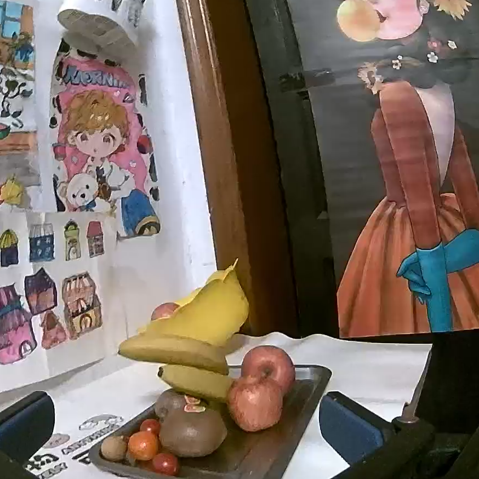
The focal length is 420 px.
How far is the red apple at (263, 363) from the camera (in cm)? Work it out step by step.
Actual size ≈ 7.3 cm
Opposite edges: (245, 355), (294, 377)
Apparent size = √((294 − 245)² + (377 − 355)²) = 54 px
Distance from the camera = focal length × actual size ÷ apparent size = 420 × 7.3 ÷ 54 = 56.8 cm
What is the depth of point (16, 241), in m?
0.642
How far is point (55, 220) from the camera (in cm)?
70.0
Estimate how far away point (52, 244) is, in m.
0.698
